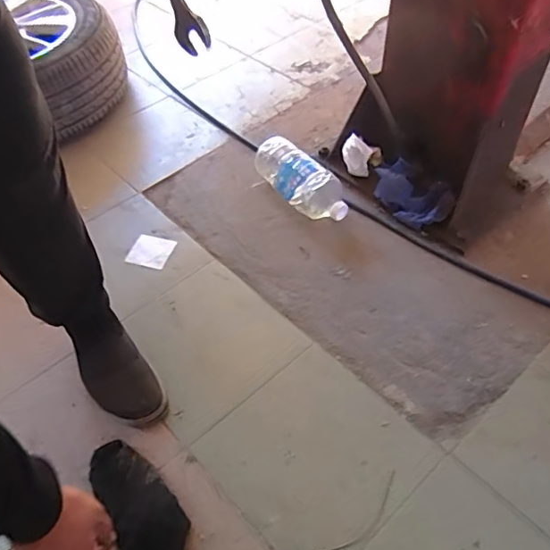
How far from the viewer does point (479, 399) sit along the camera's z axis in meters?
0.852

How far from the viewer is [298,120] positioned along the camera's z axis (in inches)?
54.87

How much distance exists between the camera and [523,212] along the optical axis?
1118mm

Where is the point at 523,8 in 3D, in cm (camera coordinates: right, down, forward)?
(40.0, -42.6, 83.6)

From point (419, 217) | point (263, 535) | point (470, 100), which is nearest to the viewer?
point (263, 535)

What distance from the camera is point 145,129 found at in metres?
1.434

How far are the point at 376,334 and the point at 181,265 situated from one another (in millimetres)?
443

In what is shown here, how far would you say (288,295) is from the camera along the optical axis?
101.9 centimetres

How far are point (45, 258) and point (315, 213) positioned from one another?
59.1cm

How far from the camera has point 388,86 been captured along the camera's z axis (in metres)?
1.089

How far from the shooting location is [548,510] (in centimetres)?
72.5

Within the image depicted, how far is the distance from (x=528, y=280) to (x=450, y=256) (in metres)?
0.160

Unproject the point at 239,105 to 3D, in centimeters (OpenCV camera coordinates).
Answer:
(-9.7, -46.3, 143.2)

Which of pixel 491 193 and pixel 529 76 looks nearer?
pixel 529 76

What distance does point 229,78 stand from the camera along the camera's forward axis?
1548 mm

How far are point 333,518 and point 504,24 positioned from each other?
0.848 meters

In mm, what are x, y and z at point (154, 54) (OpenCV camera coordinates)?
(-412, -755, 1806)

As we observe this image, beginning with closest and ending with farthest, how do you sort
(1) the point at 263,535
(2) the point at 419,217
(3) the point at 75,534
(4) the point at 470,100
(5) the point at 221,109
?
(3) the point at 75,534
(1) the point at 263,535
(4) the point at 470,100
(2) the point at 419,217
(5) the point at 221,109

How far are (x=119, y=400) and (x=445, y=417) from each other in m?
0.553

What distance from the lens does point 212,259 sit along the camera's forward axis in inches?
42.47

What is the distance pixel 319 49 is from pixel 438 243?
2.951 ft

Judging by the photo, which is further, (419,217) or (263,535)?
(419,217)

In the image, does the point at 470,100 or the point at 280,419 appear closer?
the point at 280,419
